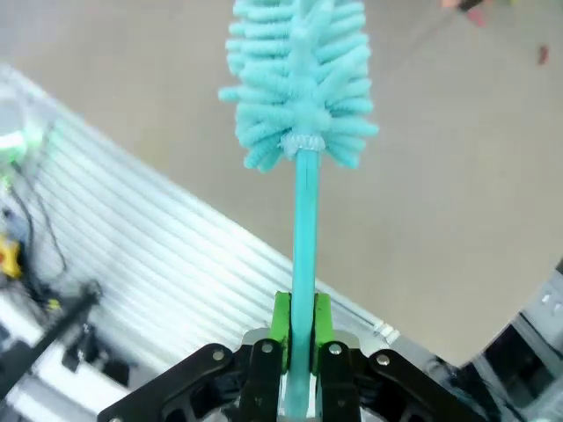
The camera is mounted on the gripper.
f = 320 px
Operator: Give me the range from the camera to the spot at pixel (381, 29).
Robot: 29.3 cm
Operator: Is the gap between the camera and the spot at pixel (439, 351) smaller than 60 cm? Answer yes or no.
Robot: Yes
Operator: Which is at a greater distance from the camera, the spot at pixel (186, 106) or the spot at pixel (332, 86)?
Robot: The spot at pixel (186, 106)
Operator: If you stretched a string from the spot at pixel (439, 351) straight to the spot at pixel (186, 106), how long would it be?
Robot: 48.0 cm
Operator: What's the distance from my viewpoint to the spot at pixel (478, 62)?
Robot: 28.4 cm
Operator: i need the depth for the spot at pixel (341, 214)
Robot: 36.6 cm
